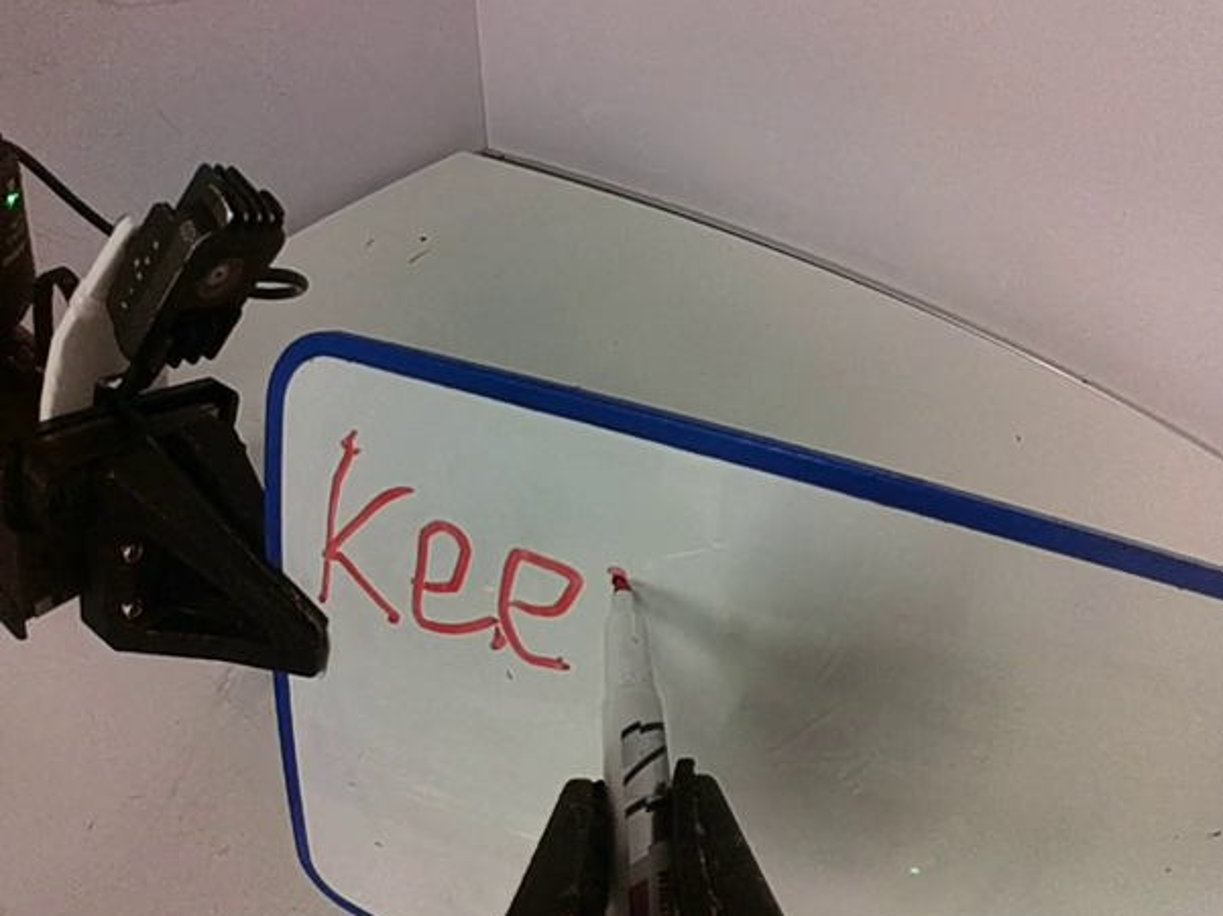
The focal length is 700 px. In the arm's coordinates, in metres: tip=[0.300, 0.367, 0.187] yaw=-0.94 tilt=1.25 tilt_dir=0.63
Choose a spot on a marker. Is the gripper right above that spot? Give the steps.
Marker: at (635, 764)
Spot straight below the gripper: (652, 807)
Gap right in the picture ≈ -0.002 m
Gap up in the picture ≈ 0.005 m
Picture right, in the arm's axes = (cos(yaw), sin(yaw)) = (cos(-0.94), sin(-0.94)) = (0.590, -0.808)
Picture up, in the arm's axes = (-sin(yaw), cos(yaw)) = (0.808, 0.590)
Move = gap right × picture right + gap up × picture up = -0.002 × (0.590, -0.808) + 0.005 × (0.808, 0.590) = (0.003, 0.005) m
Goal = tip + move = (0.300, 0.367) + (0.003, 0.005) = (0.303, 0.372) m
Distance to move = √(0.003² + 0.005²) = 0.006 m
Lined up (within 0.02 m)? 0.006 < 0.02, so yes
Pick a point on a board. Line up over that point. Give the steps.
Board: at (979, 717)
Spot straight below the gripper: (652, 807)
Gap right in the picture ≈ 0.070 m
Gap up in the picture ≈ 0.021 m
Picture right, in the arm's axes = (cos(yaw), sin(yaw)) = (cos(-0.94), sin(-0.94)) = (0.590, -0.808)
Picture up, in the arm's axes = (-sin(yaw), cos(yaw)) = (0.808, 0.590)
Move = gap right × picture right + gap up × picture up = 0.070 × (0.590, -0.808) + 0.021 × (0.808, 0.590) = (0.058, -0.044) m
Goal = tip + move = (0.300, 0.367) + (0.058, -0.044) = (0.358, 0.323) m
Distance to move = √(0.058² + (-0.044)²) = 0.073 m
Lined up before the move (within 0.02 m)? 0.073 ≥ 0.02, so no
